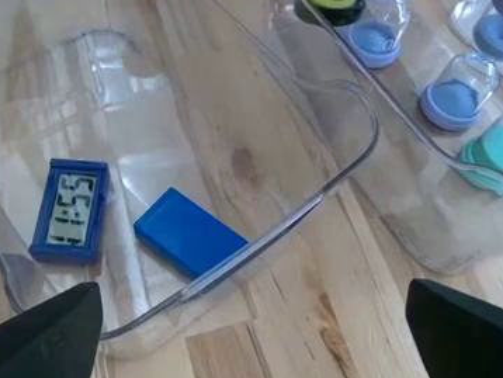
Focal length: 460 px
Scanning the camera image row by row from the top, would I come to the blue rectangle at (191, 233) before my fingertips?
Yes.
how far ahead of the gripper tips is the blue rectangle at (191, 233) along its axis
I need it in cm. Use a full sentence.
Along the gripper's pointing direction, the blue rectangle at (191, 233) lies ahead of the fingertips by 14.4 cm.
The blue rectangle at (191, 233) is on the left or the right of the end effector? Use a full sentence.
The side of the gripper that the blue rectangle at (191, 233) is on is the left.
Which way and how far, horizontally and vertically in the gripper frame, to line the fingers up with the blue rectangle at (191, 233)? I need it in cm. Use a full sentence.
In the tool frame, pointing the fingers straight at the blue rectangle at (191, 233) calls for a shift of 2.8 cm left and 4.3 cm down.
